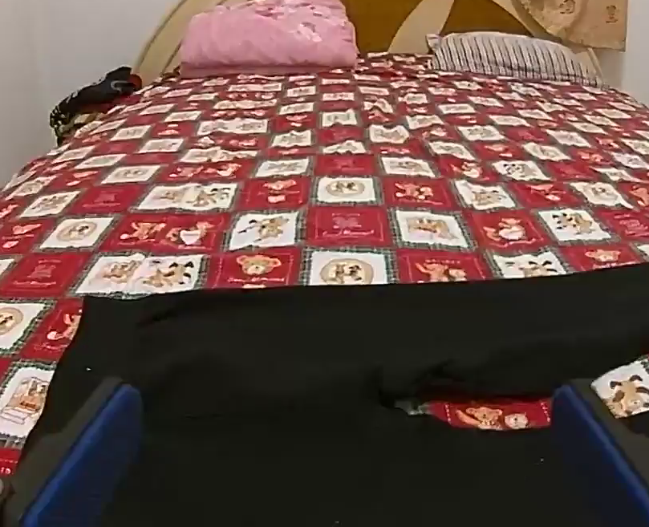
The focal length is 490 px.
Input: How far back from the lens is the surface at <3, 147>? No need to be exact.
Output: approx. 165 cm
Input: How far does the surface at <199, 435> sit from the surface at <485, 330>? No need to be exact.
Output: approx. 23 cm
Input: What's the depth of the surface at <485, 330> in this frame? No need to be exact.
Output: approx. 37 cm
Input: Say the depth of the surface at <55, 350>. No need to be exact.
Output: approx. 38 cm
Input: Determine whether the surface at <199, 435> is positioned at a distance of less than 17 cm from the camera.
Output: no
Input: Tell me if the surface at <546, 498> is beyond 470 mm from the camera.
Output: no
